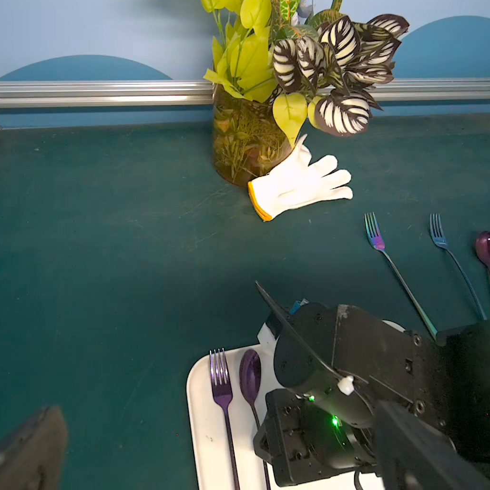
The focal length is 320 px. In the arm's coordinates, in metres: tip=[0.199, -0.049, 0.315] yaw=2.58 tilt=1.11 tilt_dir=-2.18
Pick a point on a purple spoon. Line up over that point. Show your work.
Purple spoon: pixel (250, 376)
Where the gripper would land: (192, 459)
Gap right in the image ≈ 0.064 m
Gap up in the image ≈ 0.075 m
Image right, in the arm's axes = (cos(yaw), sin(yaw)) = (cos(2.58), sin(2.58)) = (-0.846, 0.533)
Image up, in the arm's axes = (-sin(yaw), cos(yaw)) = (-0.533, -0.846)
Move = gap right × image right + gap up × image up = 0.064 × (-0.846, 0.533) + 0.075 × (-0.533, -0.846) = (-0.094, -0.029) m
New position = tip + move = (0.199, -0.049) + (-0.094, -0.029) = (0.105, -0.078) m
Length of the move = √((-0.094)² + (-0.029)²) = 0.098 m
Lined up already (within 0.02 m)? 0.098 ≥ 0.02, so no
